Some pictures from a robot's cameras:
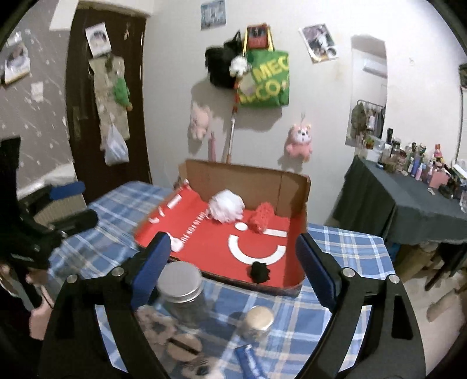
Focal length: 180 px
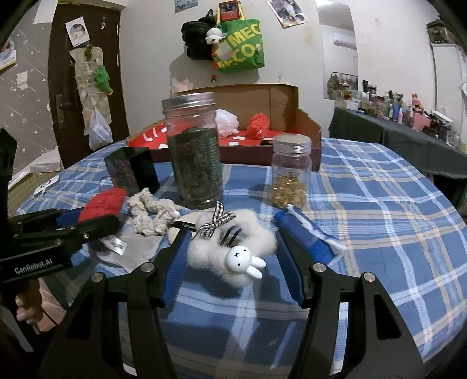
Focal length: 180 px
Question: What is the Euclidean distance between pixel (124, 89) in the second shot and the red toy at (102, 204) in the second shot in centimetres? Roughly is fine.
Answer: Around 179cm.

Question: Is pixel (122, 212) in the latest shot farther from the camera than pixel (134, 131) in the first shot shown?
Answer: No.

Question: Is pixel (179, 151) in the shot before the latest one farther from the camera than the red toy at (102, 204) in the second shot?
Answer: Yes.

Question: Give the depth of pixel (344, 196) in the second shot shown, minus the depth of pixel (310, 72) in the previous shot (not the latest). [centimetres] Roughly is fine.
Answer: -74cm.

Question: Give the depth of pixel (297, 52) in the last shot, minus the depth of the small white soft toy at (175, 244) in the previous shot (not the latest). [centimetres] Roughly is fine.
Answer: 59cm.

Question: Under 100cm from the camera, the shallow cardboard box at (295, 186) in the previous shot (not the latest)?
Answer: Yes.

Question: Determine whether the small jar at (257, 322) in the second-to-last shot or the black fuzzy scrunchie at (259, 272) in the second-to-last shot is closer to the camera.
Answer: The small jar.

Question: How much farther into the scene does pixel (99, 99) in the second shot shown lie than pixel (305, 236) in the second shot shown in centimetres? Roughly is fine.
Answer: Around 91cm.

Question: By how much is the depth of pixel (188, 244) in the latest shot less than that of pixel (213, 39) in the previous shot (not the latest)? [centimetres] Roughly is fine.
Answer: 92cm.

